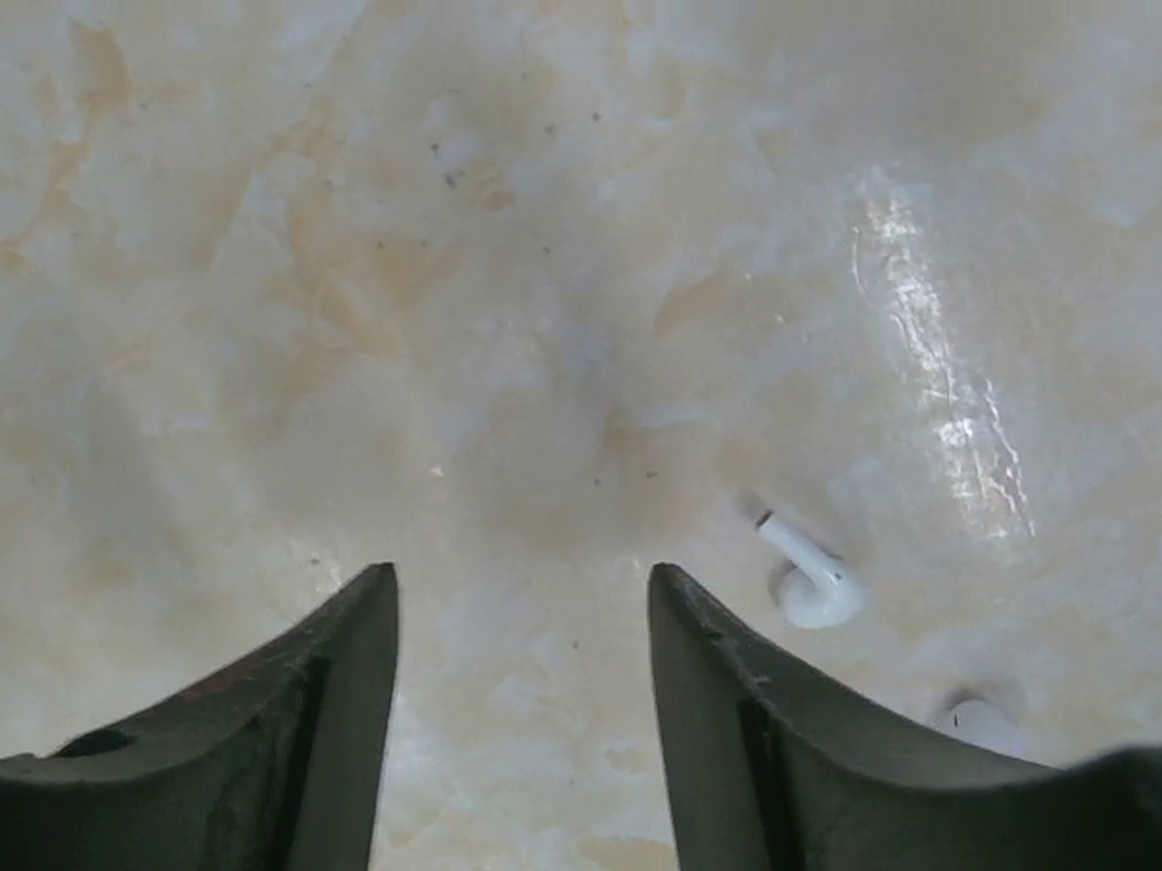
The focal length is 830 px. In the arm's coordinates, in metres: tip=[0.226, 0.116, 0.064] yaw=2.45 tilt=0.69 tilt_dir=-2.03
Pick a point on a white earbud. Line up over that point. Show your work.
White earbud: pixel (819, 593)
Going straight down, the gripper lands at: (569, 508)
Error right in the picture ≈ 0.059 m
Error up in the picture ≈ -0.018 m
Picture right, in the arm's axes = (cos(yaw), sin(yaw)) = (cos(2.45), sin(2.45)) = (-0.770, 0.638)
Picture up, in the arm's axes = (-sin(yaw), cos(yaw)) = (-0.638, -0.770)
Move = error right × picture right + error up × picture up = 0.059 × (-0.770, 0.638) + (-0.018) × (-0.638, -0.770) = (-0.034, 0.052) m
New position = tip + move = (0.226, 0.116) + (-0.034, 0.052) = (0.192, 0.168) m
Length of the move = √((-0.034)² + 0.052²) = 0.062 m
Lined up before moving (within 0.02 m)? 0.062 ≥ 0.02, so no
